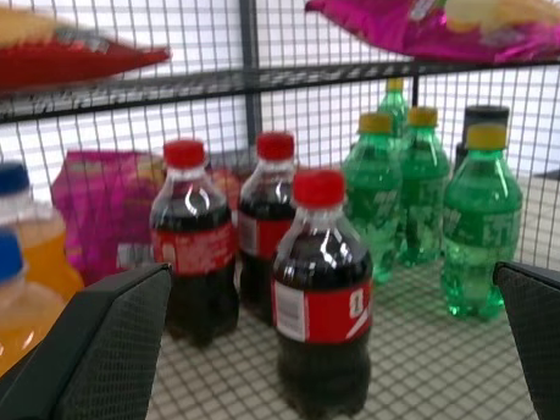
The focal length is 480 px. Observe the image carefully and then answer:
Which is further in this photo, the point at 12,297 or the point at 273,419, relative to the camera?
the point at 273,419

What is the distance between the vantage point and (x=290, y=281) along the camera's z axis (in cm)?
27.2

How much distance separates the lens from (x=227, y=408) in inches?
12.12

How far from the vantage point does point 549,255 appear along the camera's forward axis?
48.9cm

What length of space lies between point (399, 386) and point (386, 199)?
171 millimetres

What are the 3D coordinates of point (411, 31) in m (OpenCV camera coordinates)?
(0.090, -0.122, 0.328)

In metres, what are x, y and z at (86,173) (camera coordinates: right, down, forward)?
(-0.193, -0.036, 0.480)

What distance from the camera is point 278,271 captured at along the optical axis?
0.278 meters

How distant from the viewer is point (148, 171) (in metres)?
0.488

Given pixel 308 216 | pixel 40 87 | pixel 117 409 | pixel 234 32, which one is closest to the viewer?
pixel 117 409

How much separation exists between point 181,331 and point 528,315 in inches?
12.56

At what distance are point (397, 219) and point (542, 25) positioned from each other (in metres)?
0.198

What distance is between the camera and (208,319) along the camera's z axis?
366mm

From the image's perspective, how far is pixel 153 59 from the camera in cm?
17.3

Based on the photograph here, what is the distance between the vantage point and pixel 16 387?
0.198ft

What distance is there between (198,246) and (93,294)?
27.0 cm

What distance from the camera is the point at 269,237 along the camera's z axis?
1.227 ft

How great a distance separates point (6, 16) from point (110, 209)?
0.965ft

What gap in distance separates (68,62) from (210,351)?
10.22 inches

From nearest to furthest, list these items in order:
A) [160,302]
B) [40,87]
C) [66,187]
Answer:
1. [160,302]
2. [40,87]
3. [66,187]

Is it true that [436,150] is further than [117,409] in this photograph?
Yes

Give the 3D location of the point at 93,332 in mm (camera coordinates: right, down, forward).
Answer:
(-27, 18, 69)

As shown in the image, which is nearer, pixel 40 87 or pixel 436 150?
pixel 40 87
